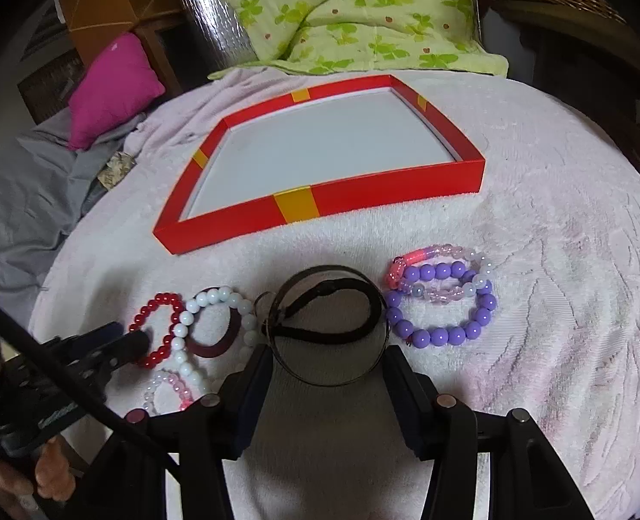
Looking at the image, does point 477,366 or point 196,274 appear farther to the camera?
point 196,274

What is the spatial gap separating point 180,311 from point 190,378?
0.06 metres

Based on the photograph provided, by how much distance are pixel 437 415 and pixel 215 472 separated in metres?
0.06

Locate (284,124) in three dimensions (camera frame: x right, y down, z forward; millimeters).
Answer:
(-48, -181, 316)

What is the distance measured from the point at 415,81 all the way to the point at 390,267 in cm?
42.5

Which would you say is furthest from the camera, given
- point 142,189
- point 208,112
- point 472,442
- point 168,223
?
point 208,112

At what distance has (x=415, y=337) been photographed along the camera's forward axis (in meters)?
0.12

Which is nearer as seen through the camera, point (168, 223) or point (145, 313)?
point (145, 313)

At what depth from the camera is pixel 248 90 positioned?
1.540 feet

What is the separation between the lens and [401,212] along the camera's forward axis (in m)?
0.18

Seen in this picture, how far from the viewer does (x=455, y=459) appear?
44 millimetres

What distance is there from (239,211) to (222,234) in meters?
0.03

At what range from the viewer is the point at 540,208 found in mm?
155

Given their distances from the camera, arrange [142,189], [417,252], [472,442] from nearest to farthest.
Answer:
1. [472,442]
2. [417,252]
3. [142,189]

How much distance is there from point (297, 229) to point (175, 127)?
53.4 cm

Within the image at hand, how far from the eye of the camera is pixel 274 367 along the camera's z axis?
0.436 feet

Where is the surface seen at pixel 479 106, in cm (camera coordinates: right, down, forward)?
(22.4, -22.6, 28.0)

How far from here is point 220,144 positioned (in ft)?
1.08

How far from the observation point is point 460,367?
0.11 metres

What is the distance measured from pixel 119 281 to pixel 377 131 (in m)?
0.31

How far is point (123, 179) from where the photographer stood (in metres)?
0.49

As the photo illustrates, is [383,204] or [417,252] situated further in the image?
[383,204]

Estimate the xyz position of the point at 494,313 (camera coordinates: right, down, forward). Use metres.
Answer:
(0.095, 0.027, 0.119)
